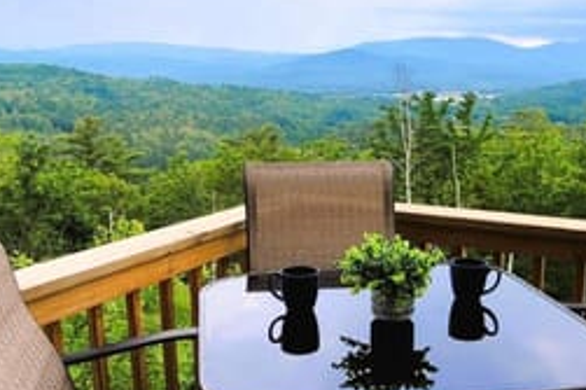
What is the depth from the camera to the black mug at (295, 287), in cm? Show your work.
Edge pixels: (271, 289), (318, 289)
Actual span parallel to the image plane ≈ 12.0 cm
Apparent span = 318 - 271 = 47 px
Focal length ≈ 740 px
Distance = focal length · actual span / apparent span = 740 · 12.0 / 47 = 188.9 cm
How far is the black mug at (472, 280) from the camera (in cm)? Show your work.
Edge pixels: (450, 277), (501, 277)
Actual span parallel to the image plane ≈ 13.8 cm
Apparent span = 501 - 450 = 51 px
Distance = focal length · actual span / apparent span = 740 · 13.8 / 51 = 200.2 cm
